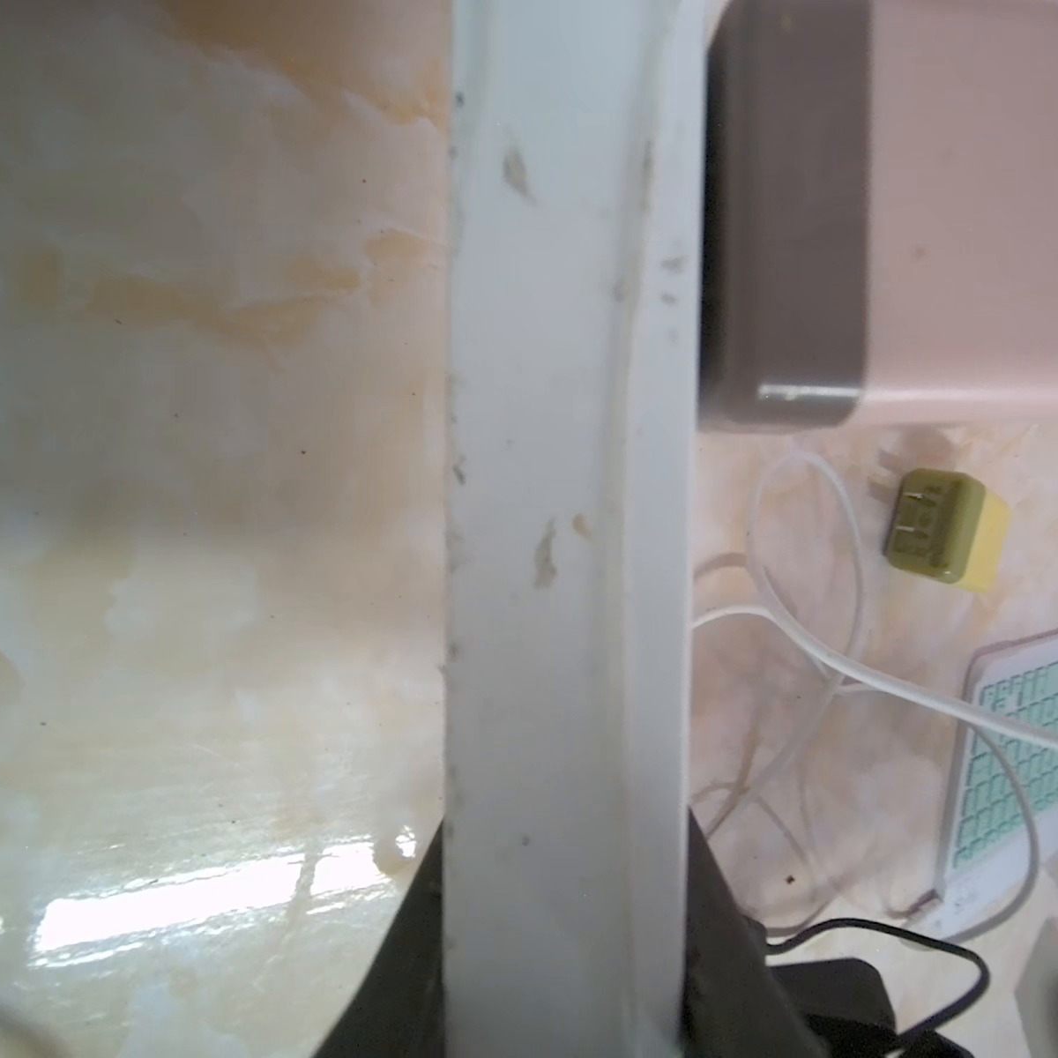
Question: Along the camera's depth axis, is the pink charger @ x=987, y=201 closer or farther than the yellow-green charger @ x=941, y=527?
Answer: closer

Question: Suppose the fingers open to 6.9 cm. Is the yellow-green charger @ x=941, y=527 narrow enough to slip between them? Return a boolean.
Answer: true

Question: Would the yellow-green charger @ x=941, y=527 need to be nudged right or left to be horizontally centred in the image?
Answer: left

Question: Against the yellow-green charger @ x=941, y=527, is the pink charger @ x=987, y=201 down or up in the picture?
Answer: up

